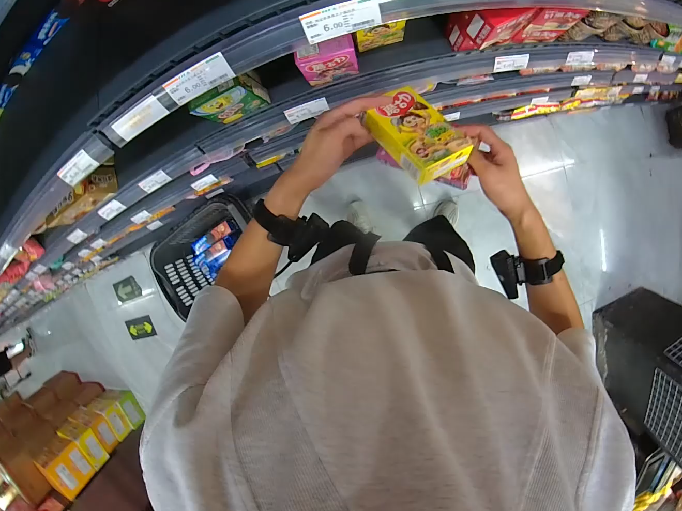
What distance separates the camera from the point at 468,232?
5.160 feet

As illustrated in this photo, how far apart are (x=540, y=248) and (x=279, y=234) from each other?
34.2 centimetres

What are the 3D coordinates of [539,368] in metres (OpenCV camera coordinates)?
(0.164, 0.097, 0.217)

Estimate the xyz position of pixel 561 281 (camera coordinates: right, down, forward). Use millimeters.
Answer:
(301, 37, 359)

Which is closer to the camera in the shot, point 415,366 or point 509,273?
point 415,366

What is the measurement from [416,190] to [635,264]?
1.711m

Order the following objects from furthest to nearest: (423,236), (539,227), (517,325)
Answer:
(423,236), (539,227), (517,325)

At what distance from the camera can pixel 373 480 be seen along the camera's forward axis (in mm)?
139

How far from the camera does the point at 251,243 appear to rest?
388 mm

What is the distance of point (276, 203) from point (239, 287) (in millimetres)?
115

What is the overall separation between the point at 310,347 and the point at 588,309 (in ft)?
6.914

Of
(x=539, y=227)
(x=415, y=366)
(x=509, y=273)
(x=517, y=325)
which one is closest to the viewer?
(x=415, y=366)

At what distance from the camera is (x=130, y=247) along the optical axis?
5.229ft

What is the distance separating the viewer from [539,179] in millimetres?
1454

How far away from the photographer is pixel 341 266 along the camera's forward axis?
52.6 centimetres

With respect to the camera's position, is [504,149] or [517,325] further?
[504,149]

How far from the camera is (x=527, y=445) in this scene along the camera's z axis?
0.150 metres

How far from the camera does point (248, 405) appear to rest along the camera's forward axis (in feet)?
0.635

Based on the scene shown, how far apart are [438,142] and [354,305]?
0.221 meters

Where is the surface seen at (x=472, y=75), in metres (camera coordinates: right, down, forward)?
(0.306, -0.438, 0.628)

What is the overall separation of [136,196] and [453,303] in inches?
28.73

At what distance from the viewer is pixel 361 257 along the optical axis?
523 millimetres
